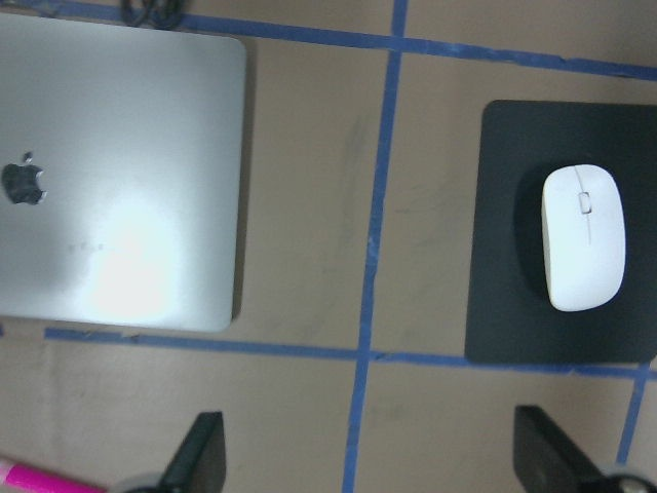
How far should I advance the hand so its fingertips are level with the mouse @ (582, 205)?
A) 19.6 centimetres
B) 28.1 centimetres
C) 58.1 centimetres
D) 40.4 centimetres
A
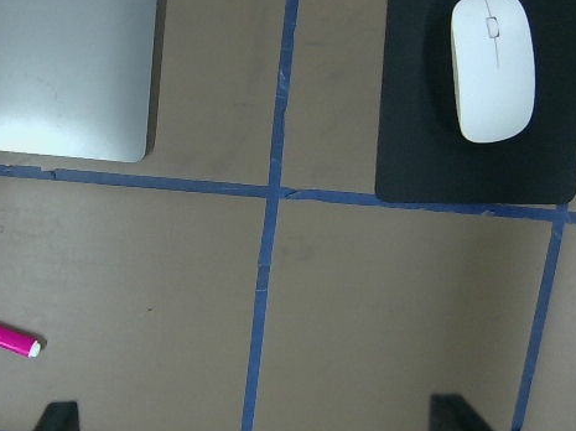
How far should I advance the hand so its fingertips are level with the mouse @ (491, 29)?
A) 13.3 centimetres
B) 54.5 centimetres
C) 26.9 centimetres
C
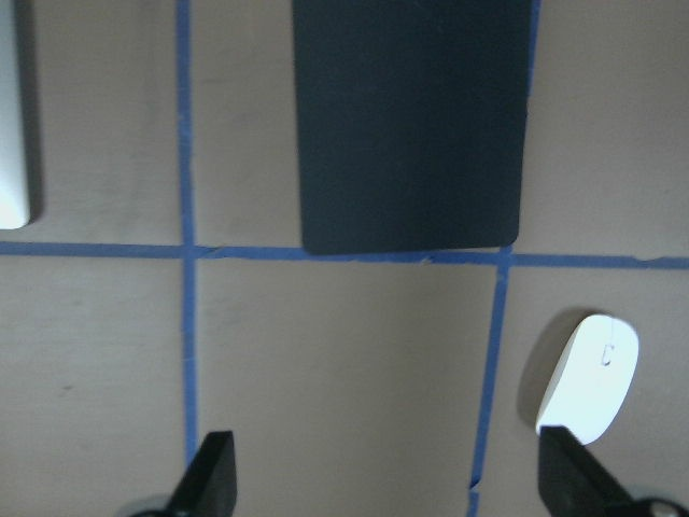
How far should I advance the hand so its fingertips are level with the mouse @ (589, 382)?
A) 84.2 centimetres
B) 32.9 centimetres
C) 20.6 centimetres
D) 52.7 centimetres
C
